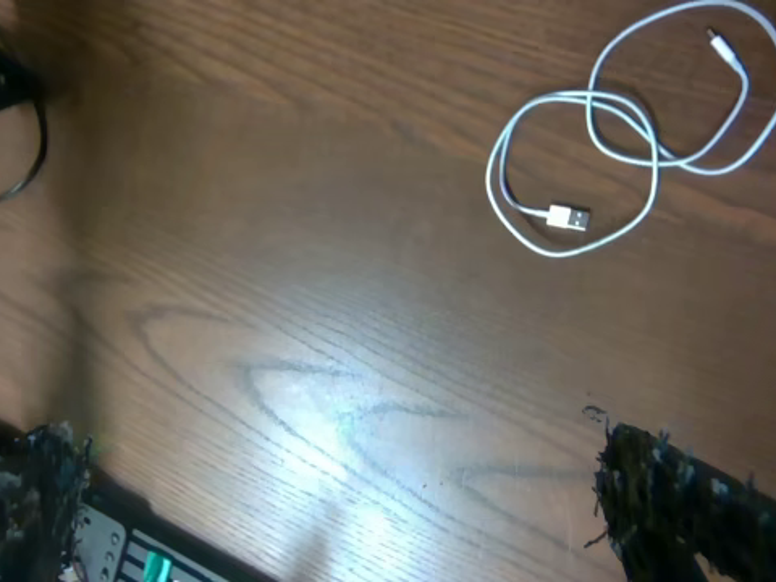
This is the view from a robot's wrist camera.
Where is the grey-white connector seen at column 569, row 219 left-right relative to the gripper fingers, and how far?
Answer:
right 0.166 m
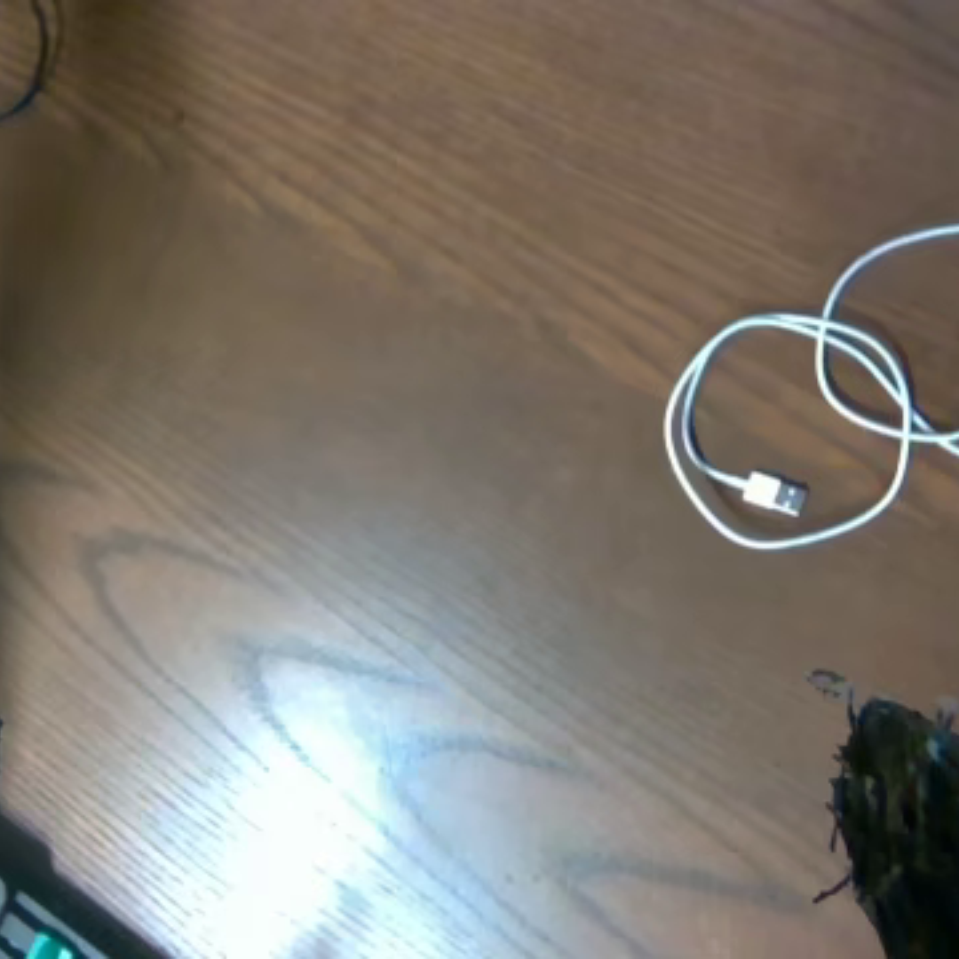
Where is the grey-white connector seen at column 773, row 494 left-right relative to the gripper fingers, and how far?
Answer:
right 0.179 m
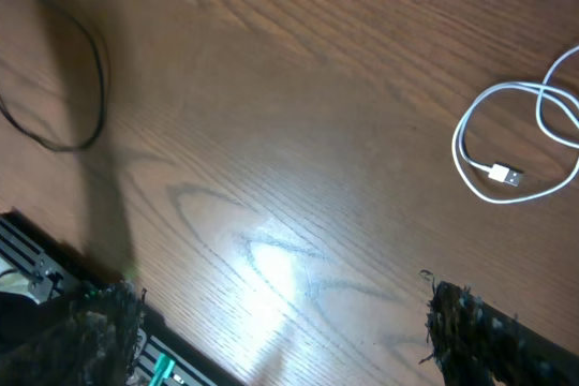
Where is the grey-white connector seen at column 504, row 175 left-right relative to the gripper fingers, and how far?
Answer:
right 0.214 m
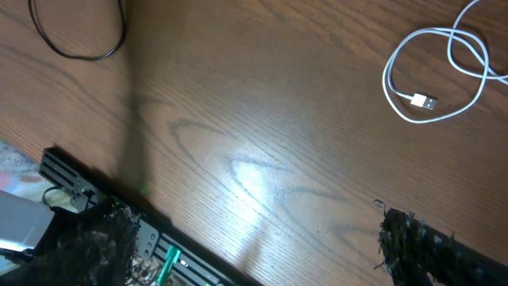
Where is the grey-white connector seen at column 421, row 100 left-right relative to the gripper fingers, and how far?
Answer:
right 0.207 m
